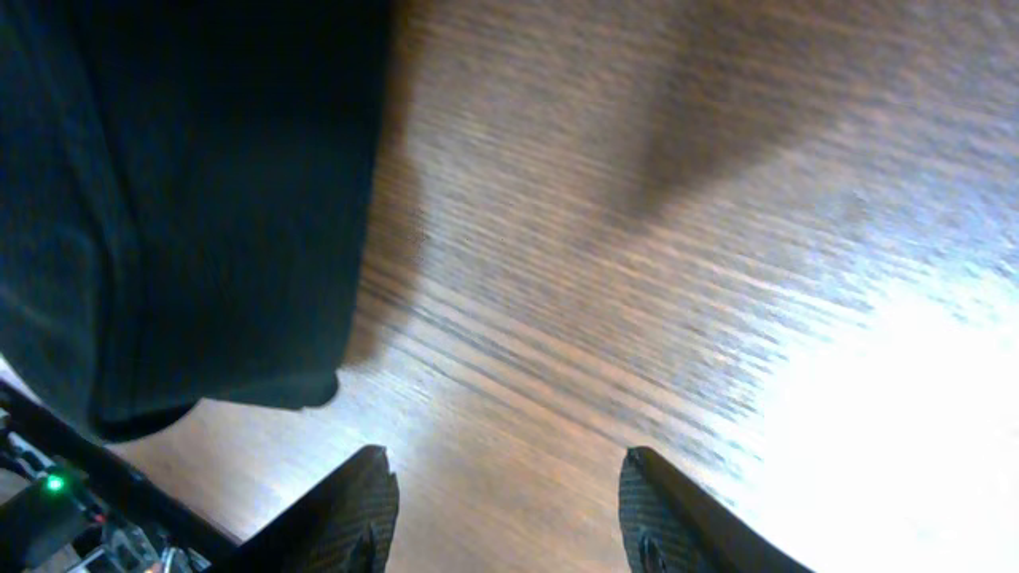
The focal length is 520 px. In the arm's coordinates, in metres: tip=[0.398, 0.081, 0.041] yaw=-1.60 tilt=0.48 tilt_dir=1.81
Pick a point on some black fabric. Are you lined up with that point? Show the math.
Black fabric: at (193, 109)
Spot straight below the gripper: (592, 330)
Offset right in the picture ≈ -0.075 m
Offset up in the picture ≈ 0.056 m
Picture right, in the arm's axes = (cos(yaw), sin(yaw)) = (cos(-1.60), sin(-1.60)) = (-0.029, -1.000)
Picture up, in the arm's axes = (-sin(yaw), cos(yaw)) = (1.000, -0.029)
Move = offset right * picture right + offset up * picture up = -0.075 * (-0.029, -1.000) + 0.056 * (1.000, -0.029) = (0.058, 0.073) m
New position = tip + move = (0.398, 0.081) + (0.058, 0.073) = (0.456, 0.154) m
Length of the move = sqrt(0.058^2 + 0.073^2) = 0.093 m
Lined up (within 0.02 m)? 0.093 >= 0.02, so no
